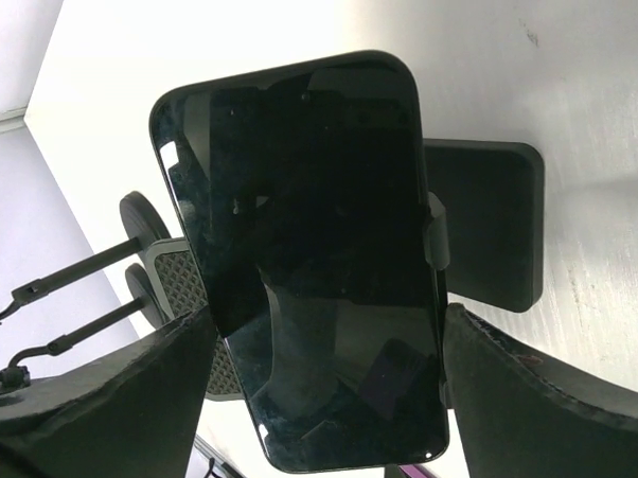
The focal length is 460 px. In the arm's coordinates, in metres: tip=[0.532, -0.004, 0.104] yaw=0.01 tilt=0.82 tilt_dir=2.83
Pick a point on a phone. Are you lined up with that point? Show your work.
Phone: at (288, 145)
Where the gripper would land if it went straight down: (330, 313)
Error right in the picture ≈ -0.004 m
Error up in the picture ≈ 0.059 m
Picture right, in the arm's axes = (cos(yaw), sin(yaw)) = (cos(0.01), sin(0.01)) = (1.000, 0.010)
Picture up, in the arm's axes = (-sin(yaw), cos(yaw)) = (-0.010, 1.000)
Move = error right · picture right + error up · picture up = -0.004 · (1.000, 0.010) + 0.059 · (-0.010, 1.000) = (-0.005, 0.059) m
Goal = tip + move = (0.532, -0.004) + (-0.005, 0.059) = (0.527, 0.055) m
Length of the move = √((-0.005)² + 0.059²) = 0.059 m
Lined up (within 0.02 m)? 0.059 ≥ 0.02, so no
